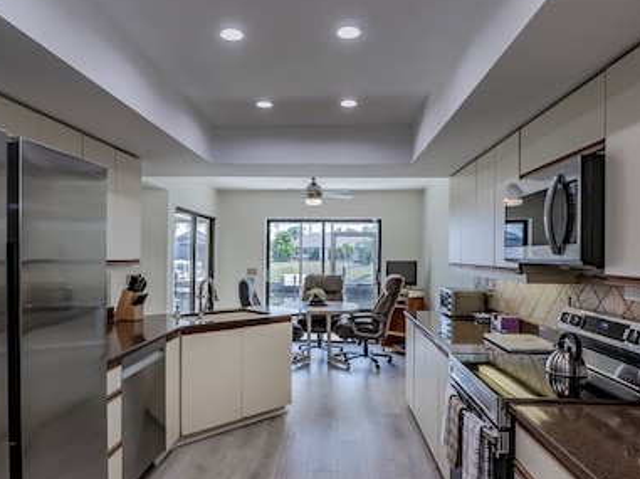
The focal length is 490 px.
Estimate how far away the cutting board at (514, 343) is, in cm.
276.2
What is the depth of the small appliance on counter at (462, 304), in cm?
415.2
